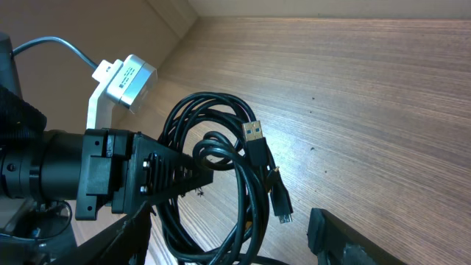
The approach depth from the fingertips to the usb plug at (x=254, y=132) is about 0.08 meters.
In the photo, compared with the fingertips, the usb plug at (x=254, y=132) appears higher.
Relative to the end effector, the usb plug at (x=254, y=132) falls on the right.
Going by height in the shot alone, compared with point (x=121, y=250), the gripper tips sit higher.
